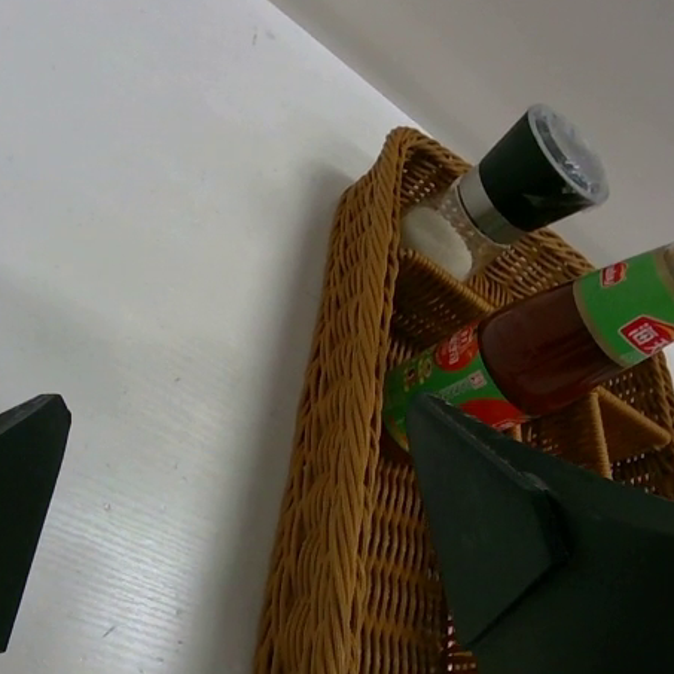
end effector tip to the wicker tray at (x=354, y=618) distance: 10.6 centimeters
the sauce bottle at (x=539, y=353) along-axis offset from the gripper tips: 6.8 centimeters
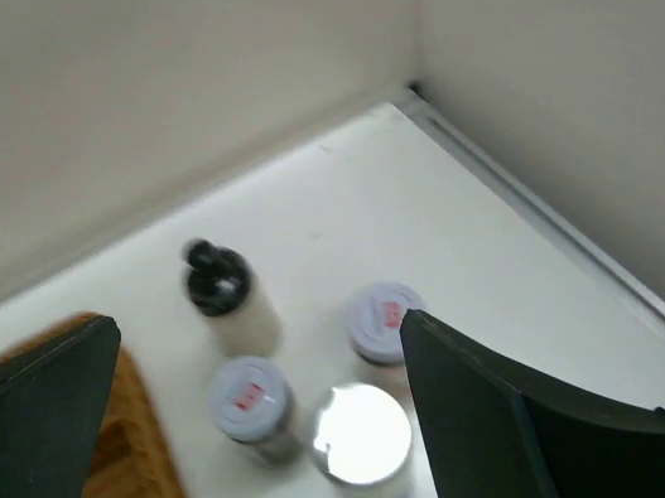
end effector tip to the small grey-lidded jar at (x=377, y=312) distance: 23.8 centimeters
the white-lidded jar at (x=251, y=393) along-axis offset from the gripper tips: 7.7 centimeters
